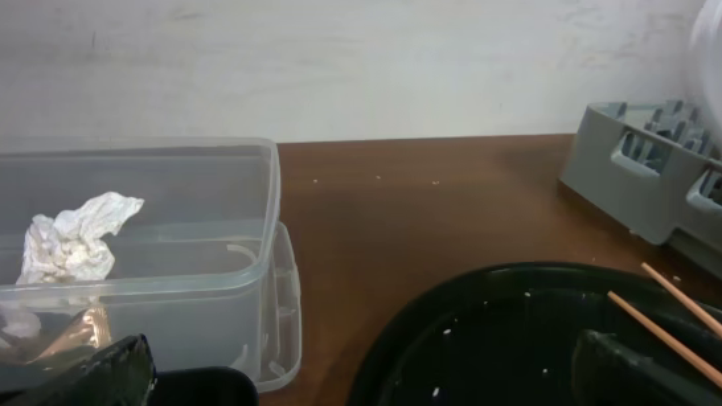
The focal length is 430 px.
Q1. At which pixel can you see a plain off-white wall, and how far away, in cm?
A1. <339, 45>, 57.3cm

